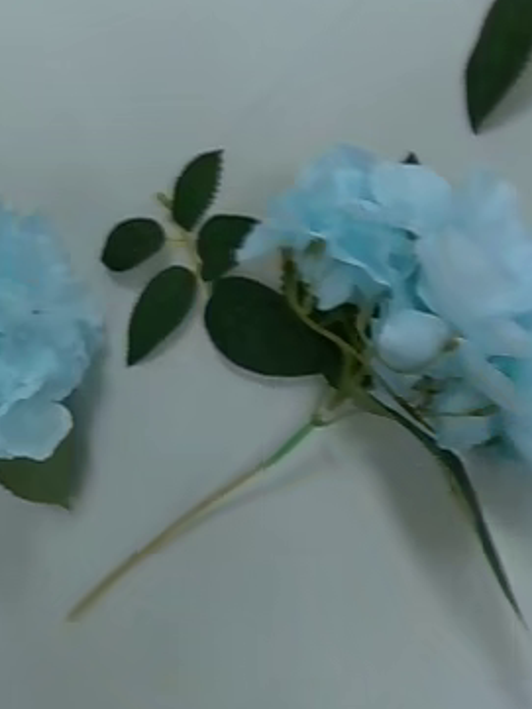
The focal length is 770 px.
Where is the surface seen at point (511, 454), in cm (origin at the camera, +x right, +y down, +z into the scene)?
(9.9, 4.1, 31.5)

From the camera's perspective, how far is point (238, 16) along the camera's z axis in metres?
0.459

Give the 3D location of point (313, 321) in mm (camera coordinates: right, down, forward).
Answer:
(20, -13, 333)

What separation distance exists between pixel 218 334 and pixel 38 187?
0.603 ft

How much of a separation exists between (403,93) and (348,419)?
164mm

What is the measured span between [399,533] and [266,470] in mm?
72

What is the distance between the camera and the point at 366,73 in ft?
1.340

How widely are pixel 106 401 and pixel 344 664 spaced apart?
0.624 feet

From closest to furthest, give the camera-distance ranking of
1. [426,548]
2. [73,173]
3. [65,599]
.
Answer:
[426,548], [65,599], [73,173]

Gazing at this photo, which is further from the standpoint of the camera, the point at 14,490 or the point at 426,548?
the point at 14,490

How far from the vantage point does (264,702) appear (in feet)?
1.103

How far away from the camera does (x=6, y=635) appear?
1.343ft

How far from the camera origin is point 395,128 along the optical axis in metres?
0.391

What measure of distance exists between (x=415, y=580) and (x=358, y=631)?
34 mm

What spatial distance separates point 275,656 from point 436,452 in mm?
122

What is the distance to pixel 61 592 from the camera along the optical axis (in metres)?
0.402

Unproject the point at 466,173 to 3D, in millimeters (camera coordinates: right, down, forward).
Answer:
(91, -82, 368)

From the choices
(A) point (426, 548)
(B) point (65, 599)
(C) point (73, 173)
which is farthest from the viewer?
(C) point (73, 173)

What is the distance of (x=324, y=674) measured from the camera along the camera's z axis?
32.8 cm

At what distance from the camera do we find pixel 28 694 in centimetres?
39.2

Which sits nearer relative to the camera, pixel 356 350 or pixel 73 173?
pixel 356 350

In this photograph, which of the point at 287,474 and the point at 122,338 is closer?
the point at 287,474

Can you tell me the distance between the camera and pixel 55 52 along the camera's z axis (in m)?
0.525
